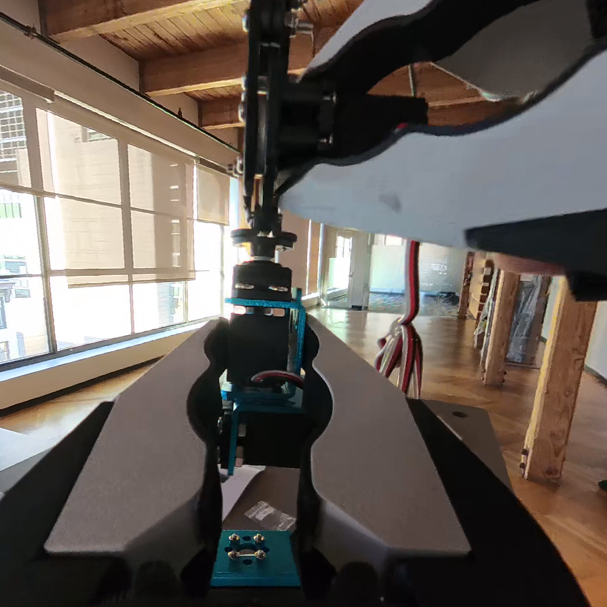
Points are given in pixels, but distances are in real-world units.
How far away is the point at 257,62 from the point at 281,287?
6.0cm

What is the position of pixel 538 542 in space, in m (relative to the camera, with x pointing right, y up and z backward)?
(0.038, -0.039, -0.063)

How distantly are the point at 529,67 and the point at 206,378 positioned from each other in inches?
4.57

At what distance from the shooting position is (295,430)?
12.1 cm

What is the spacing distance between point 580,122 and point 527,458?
10.444ft

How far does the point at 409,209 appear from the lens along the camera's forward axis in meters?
0.091

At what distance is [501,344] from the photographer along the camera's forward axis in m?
4.742

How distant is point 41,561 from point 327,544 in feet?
0.156

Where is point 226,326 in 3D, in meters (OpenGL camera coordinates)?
(-0.025, -0.008, -0.125)

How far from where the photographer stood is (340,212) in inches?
4.22

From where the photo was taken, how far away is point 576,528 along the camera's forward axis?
7.235ft

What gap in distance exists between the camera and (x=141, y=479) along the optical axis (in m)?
0.068

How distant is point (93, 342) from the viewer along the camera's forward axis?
4433 mm

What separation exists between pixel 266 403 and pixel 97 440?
0.056 meters

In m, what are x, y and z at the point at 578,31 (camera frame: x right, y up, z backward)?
(0.060, 0.059, -0.104)

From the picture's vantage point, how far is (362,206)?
10.0 cm

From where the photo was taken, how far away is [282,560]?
13.8cm
